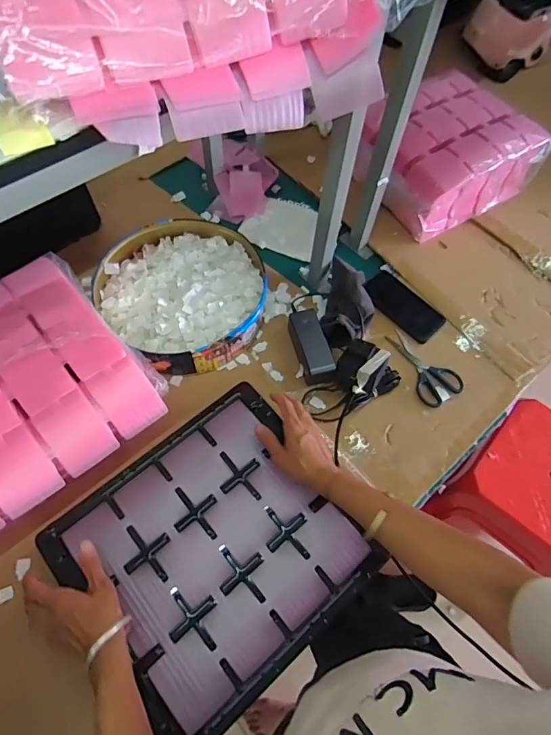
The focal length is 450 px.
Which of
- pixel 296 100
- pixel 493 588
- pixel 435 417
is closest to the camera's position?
pixel 493 588

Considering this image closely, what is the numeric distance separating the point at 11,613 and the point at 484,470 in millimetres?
912

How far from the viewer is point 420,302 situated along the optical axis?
0.885 m

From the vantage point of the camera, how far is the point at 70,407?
24.47 inches

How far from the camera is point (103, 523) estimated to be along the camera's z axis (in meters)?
0.628

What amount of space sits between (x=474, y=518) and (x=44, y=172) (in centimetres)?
103.9

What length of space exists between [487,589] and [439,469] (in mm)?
328

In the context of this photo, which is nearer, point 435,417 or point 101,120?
point 101,120

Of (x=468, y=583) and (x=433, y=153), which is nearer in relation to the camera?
(x=468, y=583)

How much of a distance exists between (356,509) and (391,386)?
0.306m

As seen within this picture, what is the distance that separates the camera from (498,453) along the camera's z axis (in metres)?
1.007

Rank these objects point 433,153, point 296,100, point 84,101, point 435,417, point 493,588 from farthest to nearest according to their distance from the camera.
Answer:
1. point 433,153
2. point 435,417
3. point 296,100
4. point 493,588
5. point 84,101

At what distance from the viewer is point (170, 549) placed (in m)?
0.620

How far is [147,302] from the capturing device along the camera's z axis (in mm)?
807

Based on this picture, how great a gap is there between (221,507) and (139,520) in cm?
11.4

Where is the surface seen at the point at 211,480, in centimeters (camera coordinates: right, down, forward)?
(-9.4, 16.6, 66.4)

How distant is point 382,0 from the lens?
43.0 centimetres

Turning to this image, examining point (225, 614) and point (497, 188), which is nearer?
point (225, 614)

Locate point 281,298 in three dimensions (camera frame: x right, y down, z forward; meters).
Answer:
(0.011, -0.133, 0.875)

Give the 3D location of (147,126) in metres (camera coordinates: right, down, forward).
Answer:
(-0.115, -0.218, 0.408)

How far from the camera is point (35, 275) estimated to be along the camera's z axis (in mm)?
718

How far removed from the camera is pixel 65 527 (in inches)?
24.52

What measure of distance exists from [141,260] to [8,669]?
0.678m
